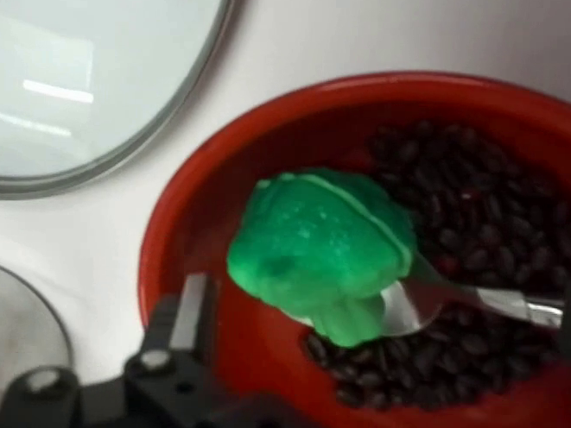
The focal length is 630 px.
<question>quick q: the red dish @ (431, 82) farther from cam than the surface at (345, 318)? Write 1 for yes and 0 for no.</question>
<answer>0</answer>
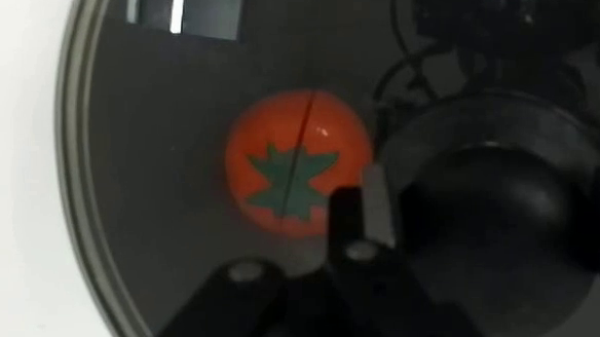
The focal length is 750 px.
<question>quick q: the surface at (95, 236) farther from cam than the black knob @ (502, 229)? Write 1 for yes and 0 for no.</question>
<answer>1</answer>
